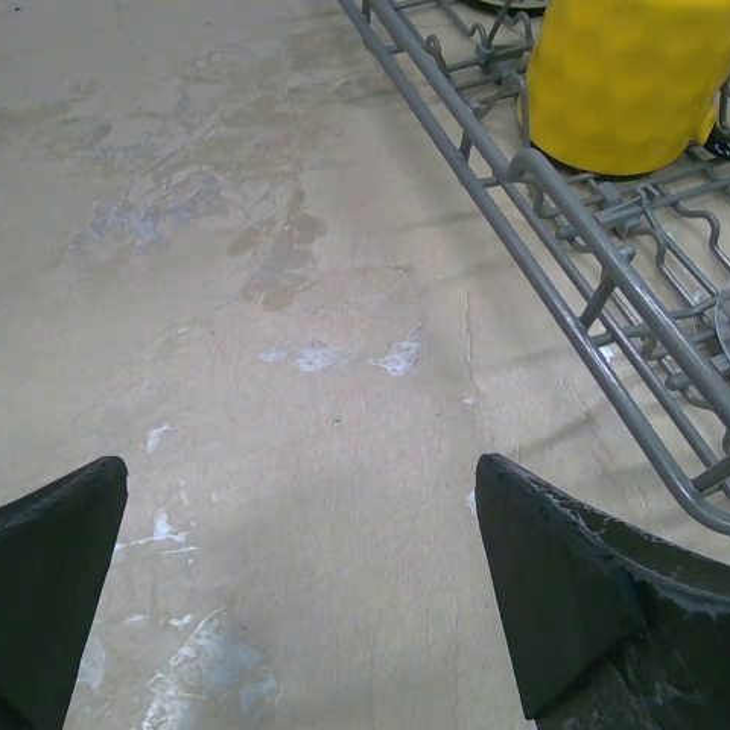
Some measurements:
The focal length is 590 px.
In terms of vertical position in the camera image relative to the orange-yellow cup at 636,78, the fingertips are further down.
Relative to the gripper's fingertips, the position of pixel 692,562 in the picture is lower.
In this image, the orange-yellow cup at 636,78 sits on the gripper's right.
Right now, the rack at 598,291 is 0.100 m from the gripper tips.
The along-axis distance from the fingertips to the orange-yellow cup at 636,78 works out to 0.174 m.
